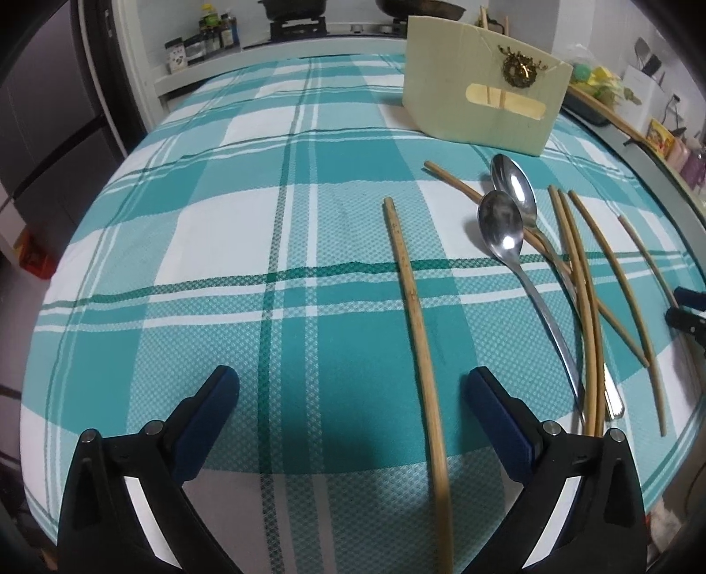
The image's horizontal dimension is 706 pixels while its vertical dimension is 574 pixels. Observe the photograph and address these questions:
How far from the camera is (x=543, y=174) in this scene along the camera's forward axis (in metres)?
0.204

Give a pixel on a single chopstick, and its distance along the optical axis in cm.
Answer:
[413,308], 12.5 cm

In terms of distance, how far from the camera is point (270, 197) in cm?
17.4

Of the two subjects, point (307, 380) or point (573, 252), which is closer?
point (307, 380)

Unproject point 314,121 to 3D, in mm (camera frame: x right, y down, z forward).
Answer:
(-38, -179, 245)

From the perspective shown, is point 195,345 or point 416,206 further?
point 416,206

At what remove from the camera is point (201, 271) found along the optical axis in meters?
0.141

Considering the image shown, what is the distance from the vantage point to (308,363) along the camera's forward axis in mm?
113

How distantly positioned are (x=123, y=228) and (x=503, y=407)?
0.911 feet

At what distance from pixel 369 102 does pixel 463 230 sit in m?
0.237

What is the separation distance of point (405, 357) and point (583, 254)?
15.5 cm

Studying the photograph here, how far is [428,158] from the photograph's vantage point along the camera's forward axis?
0.202 meters

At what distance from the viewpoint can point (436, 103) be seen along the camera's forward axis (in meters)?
0.196

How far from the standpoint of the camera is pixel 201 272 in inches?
5.54

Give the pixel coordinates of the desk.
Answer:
[110, 247]

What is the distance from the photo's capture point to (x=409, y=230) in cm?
15.5

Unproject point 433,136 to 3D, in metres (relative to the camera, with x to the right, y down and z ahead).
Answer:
(0.080, -0.151, 0.225)

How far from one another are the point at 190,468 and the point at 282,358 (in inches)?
2.48

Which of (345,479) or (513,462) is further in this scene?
(345,479)
